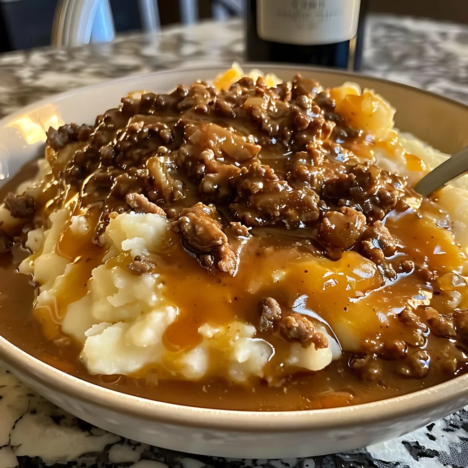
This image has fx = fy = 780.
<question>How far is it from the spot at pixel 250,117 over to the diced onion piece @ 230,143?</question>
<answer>1.8 cm.</answer>
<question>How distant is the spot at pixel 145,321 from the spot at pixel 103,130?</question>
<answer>10.9 cm.</answer>
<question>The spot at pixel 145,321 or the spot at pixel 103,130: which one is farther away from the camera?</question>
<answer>The spot at pixel 103,130.</answer>
